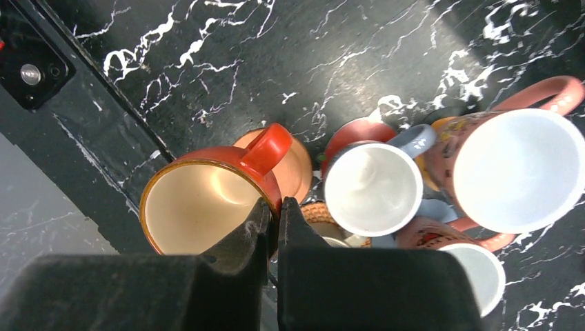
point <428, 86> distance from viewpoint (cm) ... 28.1
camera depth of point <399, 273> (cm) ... 3.2
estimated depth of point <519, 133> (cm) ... 18.5
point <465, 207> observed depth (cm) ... 19.5
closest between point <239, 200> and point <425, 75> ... point <239, 200>
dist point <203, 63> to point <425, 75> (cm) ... 21.2
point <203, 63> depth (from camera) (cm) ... 29.0
